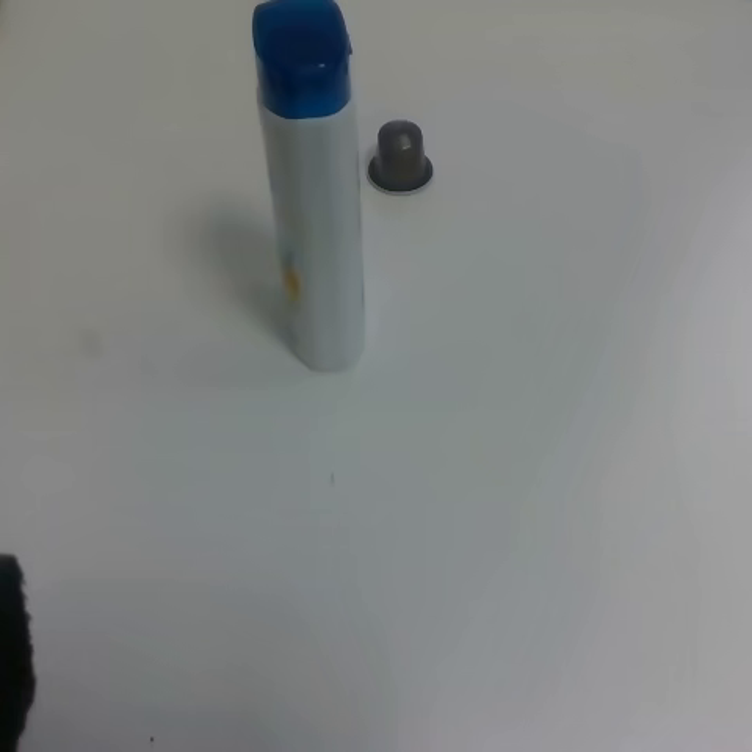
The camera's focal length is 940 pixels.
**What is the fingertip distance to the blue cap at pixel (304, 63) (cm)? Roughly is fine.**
24 centimeters.

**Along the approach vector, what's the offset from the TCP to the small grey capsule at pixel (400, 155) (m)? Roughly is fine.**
0.41 meters.

